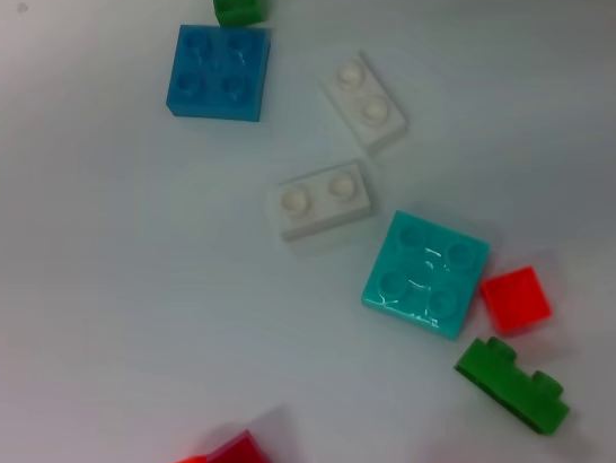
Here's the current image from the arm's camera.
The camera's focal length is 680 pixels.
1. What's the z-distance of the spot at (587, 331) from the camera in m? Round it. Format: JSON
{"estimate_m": 0.21}
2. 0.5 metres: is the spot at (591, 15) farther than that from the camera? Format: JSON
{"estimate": false}
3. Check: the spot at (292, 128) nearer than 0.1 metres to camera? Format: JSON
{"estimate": false}
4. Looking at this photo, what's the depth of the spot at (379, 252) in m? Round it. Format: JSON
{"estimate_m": 0.22}
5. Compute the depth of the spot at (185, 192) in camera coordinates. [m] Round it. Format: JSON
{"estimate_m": 0.23}
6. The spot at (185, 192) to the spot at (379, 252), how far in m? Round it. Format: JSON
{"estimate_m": 0.07}
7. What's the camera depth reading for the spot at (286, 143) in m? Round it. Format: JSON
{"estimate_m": 0.23}
